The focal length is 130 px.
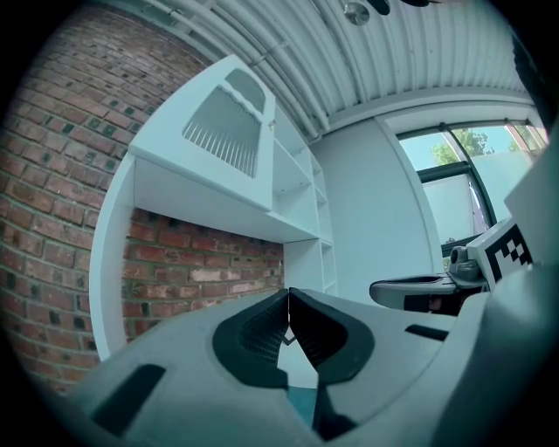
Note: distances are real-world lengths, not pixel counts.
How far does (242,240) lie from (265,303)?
22.35 inches

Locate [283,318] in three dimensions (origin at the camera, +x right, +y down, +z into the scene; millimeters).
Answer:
(1, 77, 93)

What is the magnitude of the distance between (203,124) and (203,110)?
0.139 ft

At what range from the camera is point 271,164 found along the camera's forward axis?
360 millimetres

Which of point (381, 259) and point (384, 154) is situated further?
point (384, 154)

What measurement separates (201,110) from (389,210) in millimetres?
1271

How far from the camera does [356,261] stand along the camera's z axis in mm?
949

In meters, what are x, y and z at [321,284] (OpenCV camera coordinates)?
(0.189, 0.292, 0.584)

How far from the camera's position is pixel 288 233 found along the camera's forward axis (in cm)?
54.3

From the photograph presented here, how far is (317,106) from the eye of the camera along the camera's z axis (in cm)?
99.9

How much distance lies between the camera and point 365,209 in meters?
1.019

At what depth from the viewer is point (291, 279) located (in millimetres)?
679

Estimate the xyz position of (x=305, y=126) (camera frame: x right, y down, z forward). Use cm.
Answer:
(24.7, -105.2, 122.5)

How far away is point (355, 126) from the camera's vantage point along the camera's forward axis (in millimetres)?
1263

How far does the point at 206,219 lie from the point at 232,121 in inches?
10.94

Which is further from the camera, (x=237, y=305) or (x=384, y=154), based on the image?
(x=384, y=154)

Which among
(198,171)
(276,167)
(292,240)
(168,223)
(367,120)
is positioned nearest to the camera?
(198,171)

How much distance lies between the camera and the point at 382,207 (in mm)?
945

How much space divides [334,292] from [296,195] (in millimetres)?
683

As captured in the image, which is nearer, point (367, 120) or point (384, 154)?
point (384, 154)

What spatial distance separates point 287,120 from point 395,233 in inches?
43.13

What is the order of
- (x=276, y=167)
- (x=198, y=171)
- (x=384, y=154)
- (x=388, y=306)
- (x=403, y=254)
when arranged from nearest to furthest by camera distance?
1. (x=388, y=306)
2. (x=198, y=171)
3. (x=276, y=167)
4. (x=403, y=254)
5. (x=384, y=154)

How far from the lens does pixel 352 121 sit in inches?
50.26
